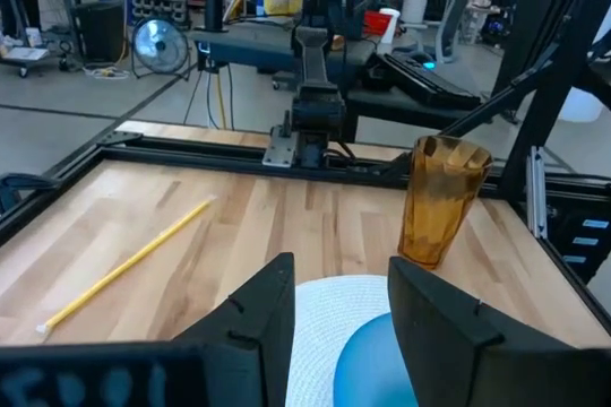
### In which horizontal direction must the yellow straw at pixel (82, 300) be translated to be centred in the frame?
Right.

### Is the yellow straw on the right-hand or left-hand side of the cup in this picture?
Left.

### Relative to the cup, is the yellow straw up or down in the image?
Down.

